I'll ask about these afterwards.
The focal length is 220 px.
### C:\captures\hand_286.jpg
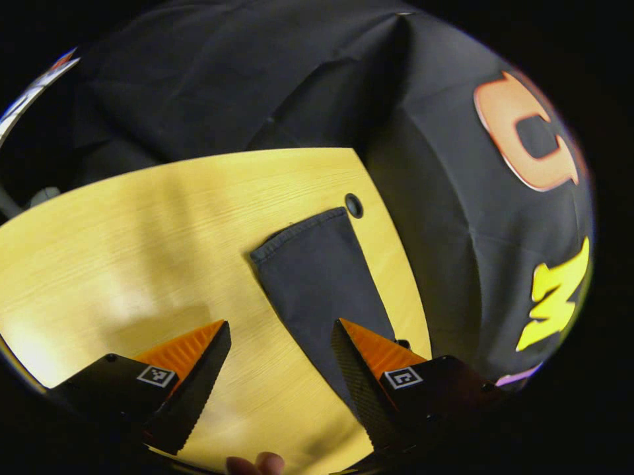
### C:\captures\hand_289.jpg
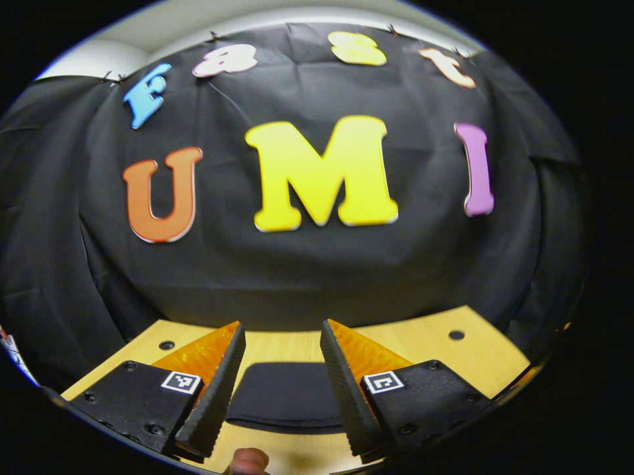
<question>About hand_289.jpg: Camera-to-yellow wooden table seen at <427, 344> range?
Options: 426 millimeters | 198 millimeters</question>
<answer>426 millimeters</answer>
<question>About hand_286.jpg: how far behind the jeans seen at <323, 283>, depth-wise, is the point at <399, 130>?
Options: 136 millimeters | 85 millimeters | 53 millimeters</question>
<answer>85 millimeters</answer>
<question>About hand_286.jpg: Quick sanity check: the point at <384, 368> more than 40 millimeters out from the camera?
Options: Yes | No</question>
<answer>Yes</answer>
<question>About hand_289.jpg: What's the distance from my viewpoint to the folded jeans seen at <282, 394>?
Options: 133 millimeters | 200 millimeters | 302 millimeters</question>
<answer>302 millimeters</answer>
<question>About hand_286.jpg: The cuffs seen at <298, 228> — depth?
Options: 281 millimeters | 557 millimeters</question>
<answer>281 millimeters</answer>
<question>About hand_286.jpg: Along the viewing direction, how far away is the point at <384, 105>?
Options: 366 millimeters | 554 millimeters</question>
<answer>366 millimeters</answer>
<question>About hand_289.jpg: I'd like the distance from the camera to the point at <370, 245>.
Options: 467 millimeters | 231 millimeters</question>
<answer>467 millimeters</answer>
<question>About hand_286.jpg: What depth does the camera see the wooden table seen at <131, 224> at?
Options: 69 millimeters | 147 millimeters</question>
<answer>147 millimeters</answer>
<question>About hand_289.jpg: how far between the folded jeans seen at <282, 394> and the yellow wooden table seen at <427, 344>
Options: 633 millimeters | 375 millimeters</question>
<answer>375 millimeters</answer>
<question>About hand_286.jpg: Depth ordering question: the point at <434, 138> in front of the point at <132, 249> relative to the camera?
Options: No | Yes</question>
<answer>No</answer>
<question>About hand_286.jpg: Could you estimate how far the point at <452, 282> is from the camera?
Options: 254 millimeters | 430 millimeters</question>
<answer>430 millimeters</answer>
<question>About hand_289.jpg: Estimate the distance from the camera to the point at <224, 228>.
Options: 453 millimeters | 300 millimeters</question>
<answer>453 millimeters</answer>
